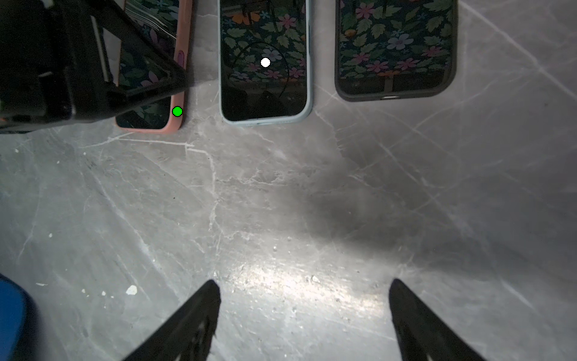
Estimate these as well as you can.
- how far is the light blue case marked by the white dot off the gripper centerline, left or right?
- 2.4 cm left
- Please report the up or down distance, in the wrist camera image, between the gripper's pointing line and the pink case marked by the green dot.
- 5.7 cm up
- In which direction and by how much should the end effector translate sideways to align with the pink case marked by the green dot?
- 9.9 cm left
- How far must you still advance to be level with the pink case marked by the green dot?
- 10.8 cm
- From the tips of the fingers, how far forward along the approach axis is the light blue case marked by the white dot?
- 10.7 cm
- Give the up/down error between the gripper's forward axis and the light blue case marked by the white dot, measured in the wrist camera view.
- 9.0 cm up
